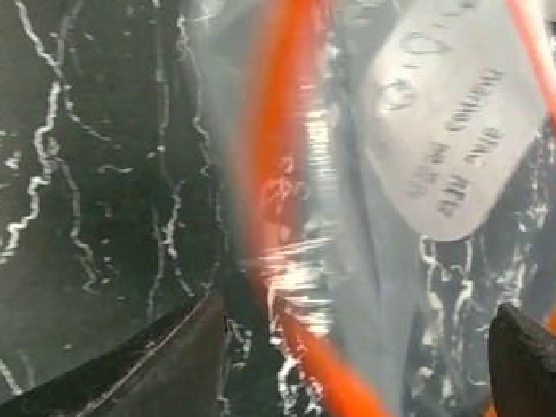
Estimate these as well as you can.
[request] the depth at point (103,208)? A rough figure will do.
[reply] Approximately 28 centimetres.
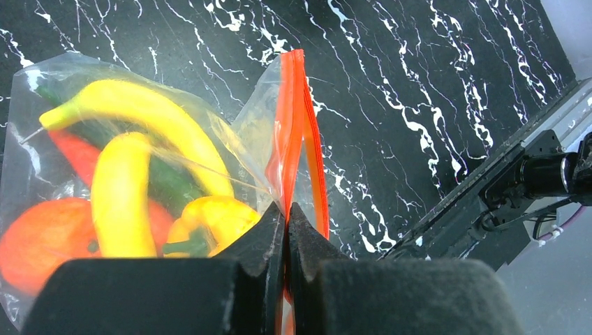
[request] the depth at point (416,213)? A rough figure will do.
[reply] Approximately 38 centimetres.
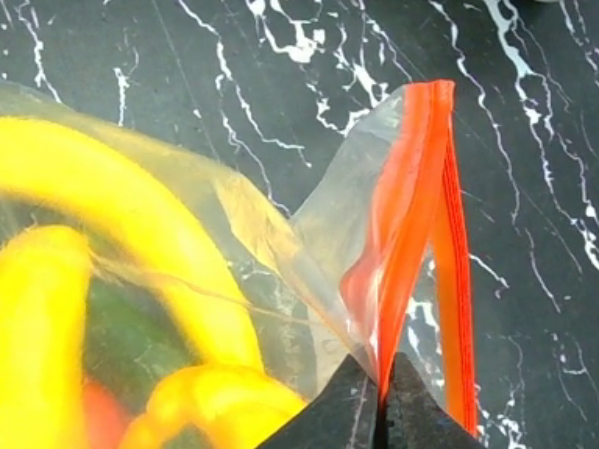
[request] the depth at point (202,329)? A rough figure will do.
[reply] Approximately 26 centimetres.
